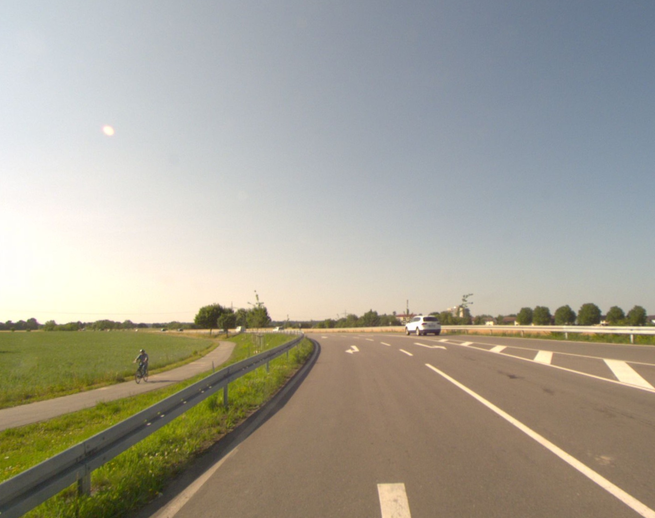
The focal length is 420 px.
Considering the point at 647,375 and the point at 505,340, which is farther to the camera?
the point at 505,340

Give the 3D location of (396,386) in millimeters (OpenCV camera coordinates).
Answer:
(1750, 3095, 9888)

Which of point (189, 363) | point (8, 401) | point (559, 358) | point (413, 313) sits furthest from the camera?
point (413, 313)

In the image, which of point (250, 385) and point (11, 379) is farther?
point (11, 379)

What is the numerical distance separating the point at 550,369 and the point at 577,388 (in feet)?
9.85

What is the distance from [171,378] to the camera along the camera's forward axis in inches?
973

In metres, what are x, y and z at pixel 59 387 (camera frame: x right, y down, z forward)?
(-11.42, 5.64, 19.22)

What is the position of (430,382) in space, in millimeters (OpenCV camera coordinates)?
(2649, 3070, 10047)

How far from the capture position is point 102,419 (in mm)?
12404

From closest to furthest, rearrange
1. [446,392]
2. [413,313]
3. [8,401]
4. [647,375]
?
1. [446,392]
2. [647,375]
3. [8,401]
4. [413,313]

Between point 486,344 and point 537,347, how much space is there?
2875 millimetres

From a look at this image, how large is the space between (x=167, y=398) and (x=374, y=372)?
8047mm

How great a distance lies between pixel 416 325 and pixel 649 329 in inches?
732

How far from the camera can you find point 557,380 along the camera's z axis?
9329 millimetres

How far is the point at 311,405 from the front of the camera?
811 centimetres

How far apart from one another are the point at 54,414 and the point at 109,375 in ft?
33.9

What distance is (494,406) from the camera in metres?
7.13

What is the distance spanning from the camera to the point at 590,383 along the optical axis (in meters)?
8.76

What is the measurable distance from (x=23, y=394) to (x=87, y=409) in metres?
4.72

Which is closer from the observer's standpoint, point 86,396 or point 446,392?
point 446,392

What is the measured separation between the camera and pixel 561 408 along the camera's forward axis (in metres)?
6.59

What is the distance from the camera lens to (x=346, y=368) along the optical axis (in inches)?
534

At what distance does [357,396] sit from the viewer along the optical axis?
344 inches
